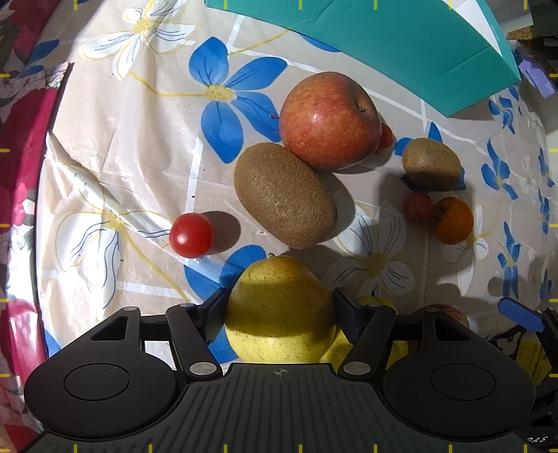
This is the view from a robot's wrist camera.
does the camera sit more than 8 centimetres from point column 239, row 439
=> no
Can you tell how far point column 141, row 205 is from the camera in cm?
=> 15.2 centimetres.
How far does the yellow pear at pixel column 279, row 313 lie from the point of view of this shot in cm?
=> The camera is 10.9 centimetres from the yellow pear at pixel column 279, row 313.
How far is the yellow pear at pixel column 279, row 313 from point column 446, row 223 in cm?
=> About 16.1 centimetres apart.
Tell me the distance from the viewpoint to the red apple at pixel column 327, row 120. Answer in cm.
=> Somewhere near 13.1 centimetres.
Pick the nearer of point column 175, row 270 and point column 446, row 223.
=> It looks like point column 175, row 270 is nearer.
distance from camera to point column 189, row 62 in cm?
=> Looks like 16.4 centimetres.
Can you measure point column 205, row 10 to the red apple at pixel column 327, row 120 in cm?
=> Looks like 17.4 centimetres.
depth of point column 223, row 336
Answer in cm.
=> It's 16.1 centimetres away.
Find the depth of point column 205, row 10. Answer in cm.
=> It's 16.8 centimetres away.
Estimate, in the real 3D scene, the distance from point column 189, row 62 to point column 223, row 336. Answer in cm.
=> Looks like 20.4 centimetres.
